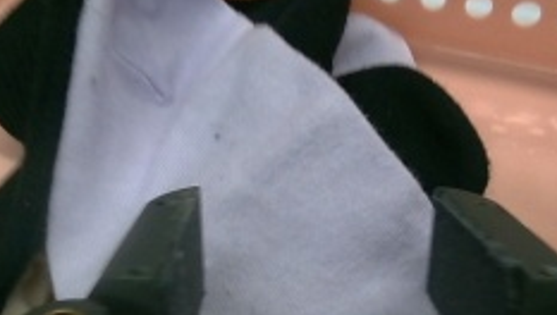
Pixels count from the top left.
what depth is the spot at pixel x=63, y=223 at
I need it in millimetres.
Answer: About 116 millimetres
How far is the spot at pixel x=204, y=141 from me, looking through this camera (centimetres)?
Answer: About 13.3 centimetres
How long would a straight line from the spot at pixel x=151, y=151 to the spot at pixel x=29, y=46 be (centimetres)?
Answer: About 5.7 centimetres
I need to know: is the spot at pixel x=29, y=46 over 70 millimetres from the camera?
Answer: Yes
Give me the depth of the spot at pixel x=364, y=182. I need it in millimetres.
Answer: About 105 millimetres
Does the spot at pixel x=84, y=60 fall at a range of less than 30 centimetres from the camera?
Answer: Yes
